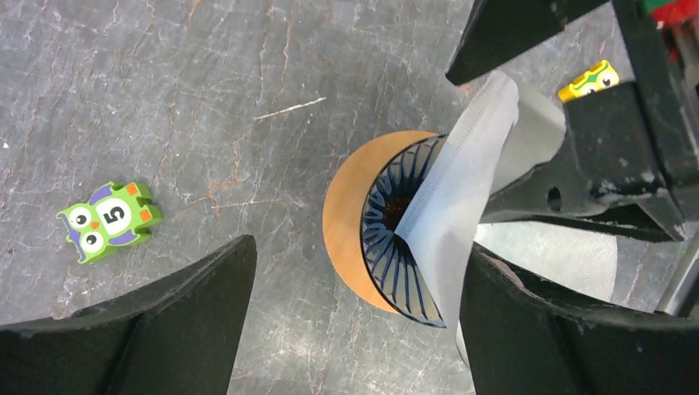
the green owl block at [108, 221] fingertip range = 24.9 cm
